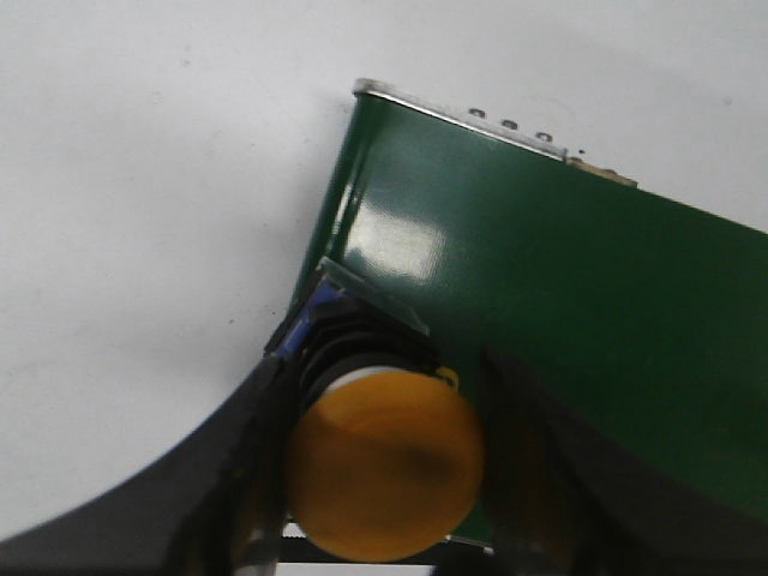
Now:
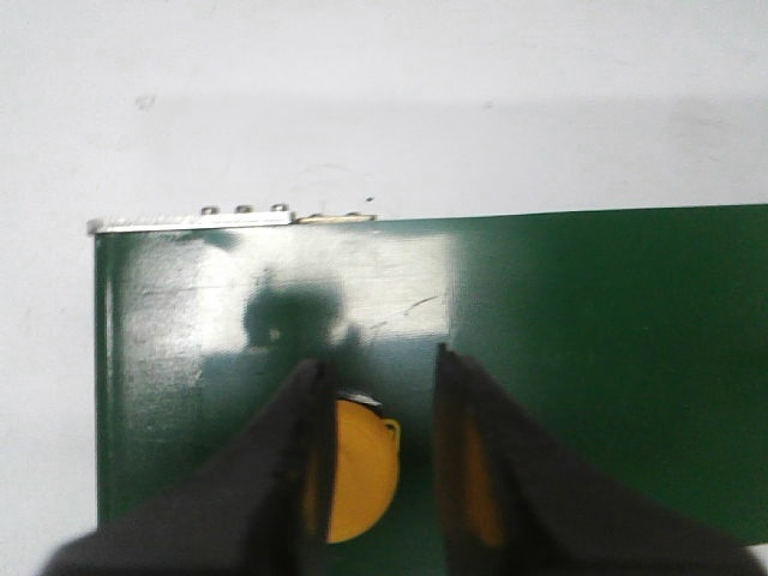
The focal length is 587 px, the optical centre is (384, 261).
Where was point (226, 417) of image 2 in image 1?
[427, 328]
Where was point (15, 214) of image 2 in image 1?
[233, 25]
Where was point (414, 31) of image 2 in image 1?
out of view
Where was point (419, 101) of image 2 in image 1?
[668, 69]
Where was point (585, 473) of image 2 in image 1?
on the gripper
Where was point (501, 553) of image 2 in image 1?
on the gripper
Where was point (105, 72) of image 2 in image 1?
out of view
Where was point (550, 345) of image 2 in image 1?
[742, 373]
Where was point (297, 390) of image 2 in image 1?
on the gripper
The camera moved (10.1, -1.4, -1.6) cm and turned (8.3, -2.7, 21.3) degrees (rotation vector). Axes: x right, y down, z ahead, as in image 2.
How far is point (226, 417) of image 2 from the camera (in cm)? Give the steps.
Match in image 1: (427, 328)
Lens distortion: small
Corrected for the turn = (427, 328) rotated by (-8.3, 2.7, -21.3) degrees = (494, 389)
Shift in x = 494 − 226 = 268 px
Pixels from centre = 494 − 384 = 110 px
Depth = (focal length × move right − pixels from centre × move ahead) / shift = (587 × 10.1 − 110 × (-1.6)) / 268 = (5928.7 − (-176)) / 268 = 6104.7 / 268 = 22.8 cm
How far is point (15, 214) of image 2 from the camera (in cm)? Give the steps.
Match in image 1: (233, 25)
Lens distortion: small
Corrected for the turn = (233, 25) rotated by (-8.3, 2.7, -21.3) degrees = (211, 181)
Shift in x = 211 − 15 = 196 px
Pixels from centre = 211 − 384 = -173 px
Depth = (focal length × move right − pixels from centre × move ahead) / shift = (587 × 10.1 − (-173) × (-1.6)) / 196 = (5928.7 − 276.8) / 196 = 5651.9 / 196 = 28.8 cm
